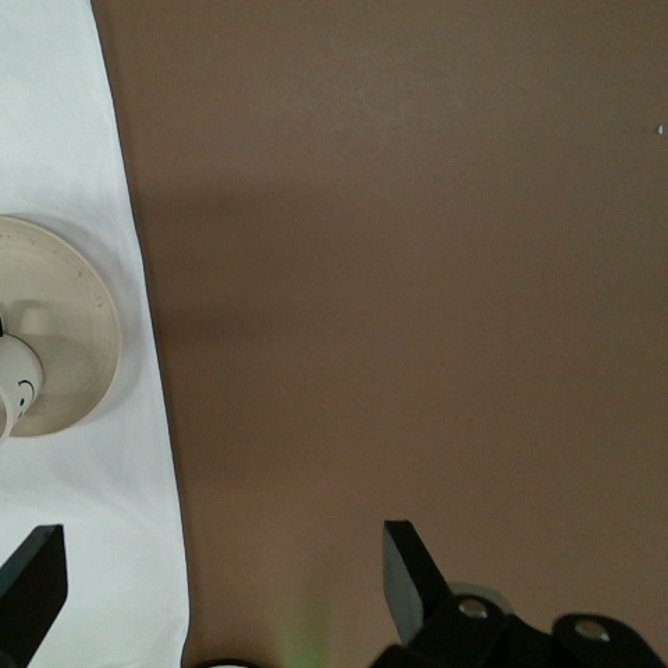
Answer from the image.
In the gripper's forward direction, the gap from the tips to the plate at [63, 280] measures 36.5 cm.
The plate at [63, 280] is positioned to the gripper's left.
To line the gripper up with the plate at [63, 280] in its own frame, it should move 17.6 cm to the left and 7.2 cm up.
